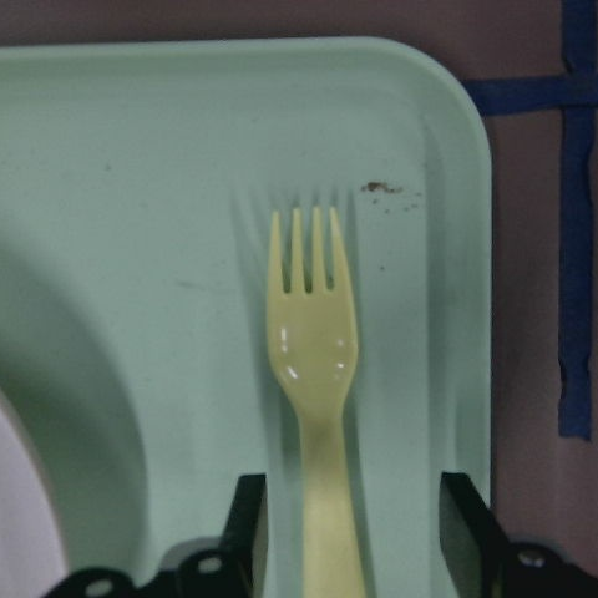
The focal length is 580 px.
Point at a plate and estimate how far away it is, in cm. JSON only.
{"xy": [99, 186], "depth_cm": 16.0}
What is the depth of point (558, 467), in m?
0.18
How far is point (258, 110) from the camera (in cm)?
16.0
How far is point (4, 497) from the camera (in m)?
0.16
